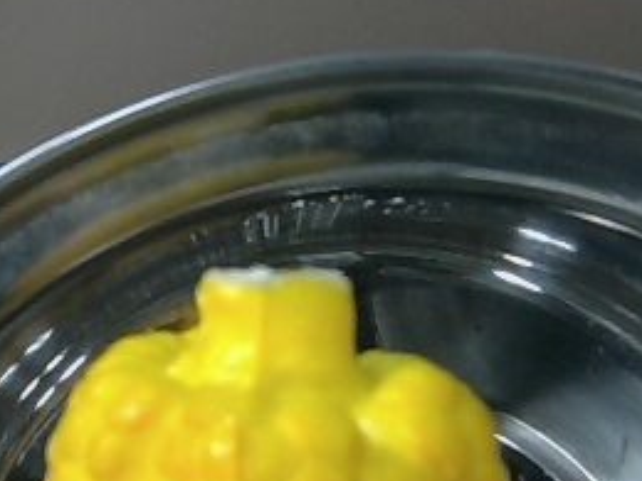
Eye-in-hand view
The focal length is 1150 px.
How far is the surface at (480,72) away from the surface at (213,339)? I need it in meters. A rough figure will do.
0.07 meters
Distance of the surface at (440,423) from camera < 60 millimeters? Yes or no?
no
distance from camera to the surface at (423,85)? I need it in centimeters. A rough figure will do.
19 centimeters
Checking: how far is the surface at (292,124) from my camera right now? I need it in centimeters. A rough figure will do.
19 centimeters
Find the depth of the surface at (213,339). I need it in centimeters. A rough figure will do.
13 centimeters
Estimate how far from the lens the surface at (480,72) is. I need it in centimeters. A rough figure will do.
19 centimeters
